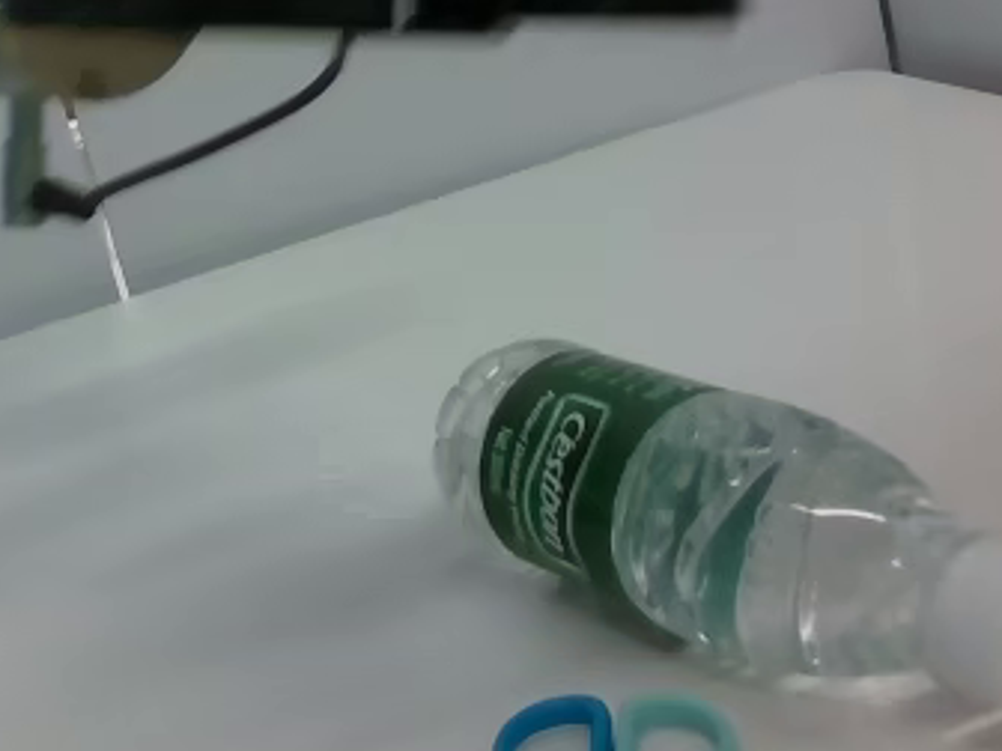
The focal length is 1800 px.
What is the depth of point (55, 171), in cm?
84.0
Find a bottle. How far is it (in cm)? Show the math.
Pixel: (744, 520)
Opposite edges: (707, 651), (823, 419)
Size in pixels = √((823 − 707)² + (651 − 419)²) = 259 px
True size ≈ 6.0 cm
Distance = focal length × true size ÷ size in pixels = 1800 × 6.0 ÷ 259 = 41.7 cm
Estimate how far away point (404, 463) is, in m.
0.586
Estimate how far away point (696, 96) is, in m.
0.896
